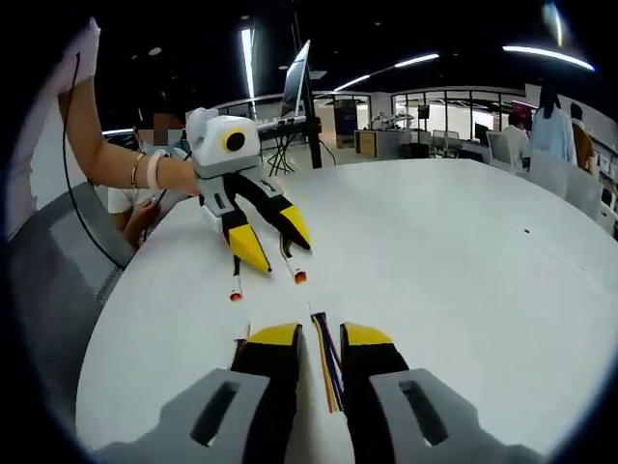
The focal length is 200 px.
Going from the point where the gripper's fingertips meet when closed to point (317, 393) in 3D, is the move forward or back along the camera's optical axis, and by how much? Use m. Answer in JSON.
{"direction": "back", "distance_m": 0.039}

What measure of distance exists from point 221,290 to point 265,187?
0.394 ft

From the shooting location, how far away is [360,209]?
0.979 ft

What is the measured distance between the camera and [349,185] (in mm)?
411

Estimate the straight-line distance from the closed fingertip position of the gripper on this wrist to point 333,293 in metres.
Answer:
0.03

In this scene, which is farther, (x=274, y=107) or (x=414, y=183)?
(x=274, y=107)

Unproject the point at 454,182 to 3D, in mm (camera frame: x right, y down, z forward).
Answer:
(346, -133, 407)

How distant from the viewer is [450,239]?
205 millimetres

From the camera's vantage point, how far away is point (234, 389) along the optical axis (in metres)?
0.05

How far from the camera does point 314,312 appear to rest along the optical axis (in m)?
0.14

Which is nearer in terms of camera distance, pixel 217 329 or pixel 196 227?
pixel 217 329

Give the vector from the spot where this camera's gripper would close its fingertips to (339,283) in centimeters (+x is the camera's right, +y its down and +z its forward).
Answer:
(0.9, -1.5, 4.1)

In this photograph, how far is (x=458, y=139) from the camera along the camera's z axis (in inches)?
130.72

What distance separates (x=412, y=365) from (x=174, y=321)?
0.613ft

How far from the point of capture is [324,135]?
5.36 metres

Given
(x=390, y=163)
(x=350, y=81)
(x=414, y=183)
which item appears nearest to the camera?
(x=414, y=183)

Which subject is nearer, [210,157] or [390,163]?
[210,157]

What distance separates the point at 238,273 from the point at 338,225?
0.14 meters

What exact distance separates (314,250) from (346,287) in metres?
0.06

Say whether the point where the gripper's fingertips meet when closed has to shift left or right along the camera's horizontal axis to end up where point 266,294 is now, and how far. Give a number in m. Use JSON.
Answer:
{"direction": "left", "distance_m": 0.053}

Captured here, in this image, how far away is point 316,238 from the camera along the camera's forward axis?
23.7 centimetres

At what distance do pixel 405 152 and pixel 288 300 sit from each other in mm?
5240

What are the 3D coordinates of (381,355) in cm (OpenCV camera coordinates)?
(3.0, 5.3, 7.5)

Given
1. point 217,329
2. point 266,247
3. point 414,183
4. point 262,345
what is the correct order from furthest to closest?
point 414,183 → point 266,247 → point 217,329 → point 262,345

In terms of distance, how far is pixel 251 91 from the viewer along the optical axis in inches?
170.15

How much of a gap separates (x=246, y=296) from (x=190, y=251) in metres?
0.13

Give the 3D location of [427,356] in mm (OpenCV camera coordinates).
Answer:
(71, 76, 98)
